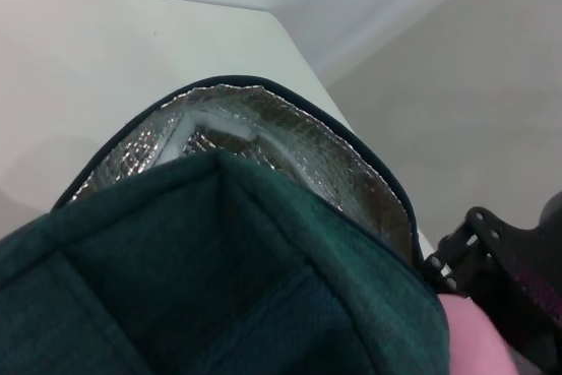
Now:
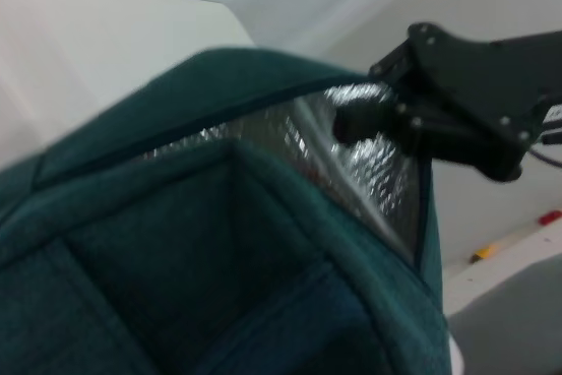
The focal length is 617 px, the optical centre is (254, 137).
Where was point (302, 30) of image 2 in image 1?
[344, 36]
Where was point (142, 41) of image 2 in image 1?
[190, 49]
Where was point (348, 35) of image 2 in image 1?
[390, 39]
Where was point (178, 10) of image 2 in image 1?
[223, 19]
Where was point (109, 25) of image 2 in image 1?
[159, 35]
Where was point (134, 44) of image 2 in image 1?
[182, 52]
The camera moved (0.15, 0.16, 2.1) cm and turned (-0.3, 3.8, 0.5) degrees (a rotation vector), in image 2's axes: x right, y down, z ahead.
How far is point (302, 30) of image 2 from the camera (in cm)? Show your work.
Same point in image 1: (344, 36)
Lens distortion: small
With the camera's turn undone = (344, 36) rotated by (0.3, -3.8, -0.5) degrees = (302, 33)
Disparity in y = 33 − 30 = 3 px, too small to triangulate
Depth by eye ≈ 116.7 cm
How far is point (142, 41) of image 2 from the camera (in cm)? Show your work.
Same point in image 1: (190, 49)
Lens distortion: small
With the camera's turn undone = (190, 49) rotated by (0.3, -3.8, -0.5) degrees = (147, 46)
Disparity in x = 147 − 142 = 5 px, too small to triangulate
Depth by eye ≈ 59.6 cm
